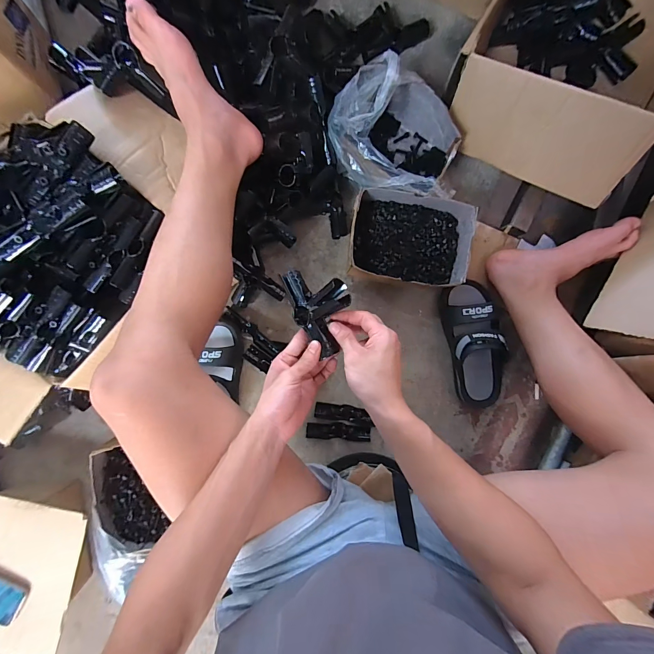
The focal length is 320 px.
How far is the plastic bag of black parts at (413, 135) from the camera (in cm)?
58.2
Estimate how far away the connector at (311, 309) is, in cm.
42.9
